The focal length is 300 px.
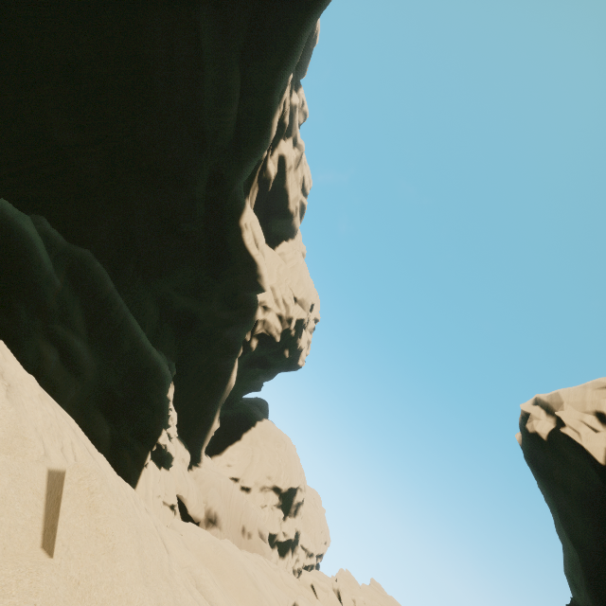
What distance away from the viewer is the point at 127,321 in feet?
53.1

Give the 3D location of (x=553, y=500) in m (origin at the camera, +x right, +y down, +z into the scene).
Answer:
(13.97, 11.02, 16.91)

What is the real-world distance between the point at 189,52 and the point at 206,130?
3.79 metres

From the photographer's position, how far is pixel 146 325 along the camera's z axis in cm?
2012

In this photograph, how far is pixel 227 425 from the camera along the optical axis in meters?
41.4

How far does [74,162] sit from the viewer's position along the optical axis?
13.7m

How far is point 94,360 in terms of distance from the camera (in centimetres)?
1357

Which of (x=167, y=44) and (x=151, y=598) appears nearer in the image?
(x=151, y=598)

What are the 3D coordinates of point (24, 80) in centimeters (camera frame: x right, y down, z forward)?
(-1030, -823, 1119)

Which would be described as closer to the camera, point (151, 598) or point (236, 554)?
point (151, 598)

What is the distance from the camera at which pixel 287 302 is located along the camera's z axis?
41.6m

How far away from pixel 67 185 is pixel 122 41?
660 cm

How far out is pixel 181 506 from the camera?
21734mm

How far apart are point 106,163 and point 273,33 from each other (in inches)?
453

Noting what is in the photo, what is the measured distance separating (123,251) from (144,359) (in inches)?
251

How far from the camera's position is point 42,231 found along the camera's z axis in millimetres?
11445

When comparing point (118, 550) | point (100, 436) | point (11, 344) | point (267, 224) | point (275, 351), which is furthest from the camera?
point (267, 224)

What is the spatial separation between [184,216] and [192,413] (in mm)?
19809

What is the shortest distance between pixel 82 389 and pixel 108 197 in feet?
31.2

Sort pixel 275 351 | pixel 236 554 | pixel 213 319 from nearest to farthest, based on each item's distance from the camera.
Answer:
pixel 236 554
pixel 213 319
pixel 275 351

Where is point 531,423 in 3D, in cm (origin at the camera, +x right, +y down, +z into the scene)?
(1456, 769, 1930)

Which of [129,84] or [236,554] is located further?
[129,84]

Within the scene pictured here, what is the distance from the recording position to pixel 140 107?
1509cm
